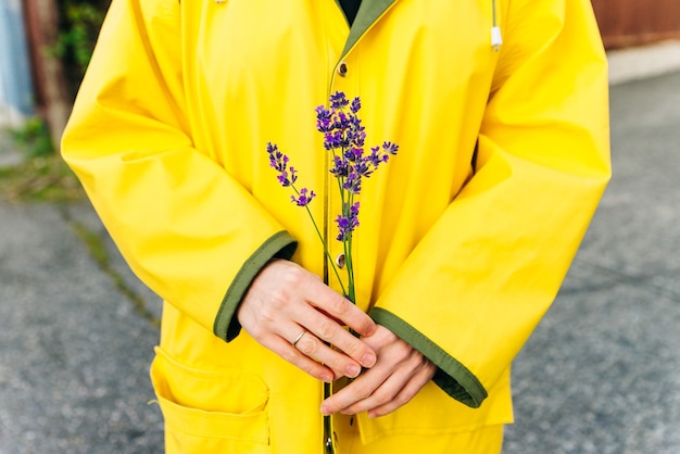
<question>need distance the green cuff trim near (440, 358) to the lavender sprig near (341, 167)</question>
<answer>Between the green cuff trim near (440, 358) and the lavender sprig near (341, 167), the distance is 27 centimeters.</answer>
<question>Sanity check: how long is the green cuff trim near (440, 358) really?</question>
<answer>The estimate for the length of the green cuff trim near (440, 358) is 17 centimeters.</answer>
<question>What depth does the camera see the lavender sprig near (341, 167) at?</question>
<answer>The range from the camera to the lavender sprig near (341, 167) is 126 centimeters.</answer>
